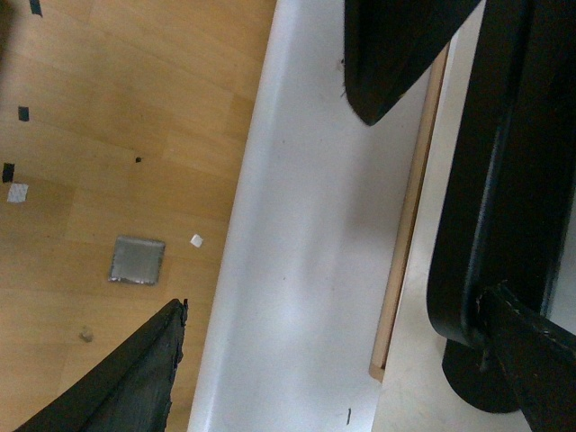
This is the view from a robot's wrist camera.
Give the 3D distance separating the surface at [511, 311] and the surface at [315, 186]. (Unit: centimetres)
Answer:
roughly 19.1 cm
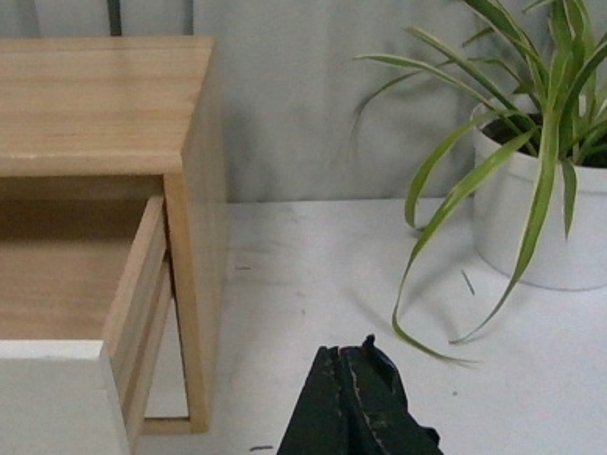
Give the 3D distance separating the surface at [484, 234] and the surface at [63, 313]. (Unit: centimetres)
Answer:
roughly 38.5 cm
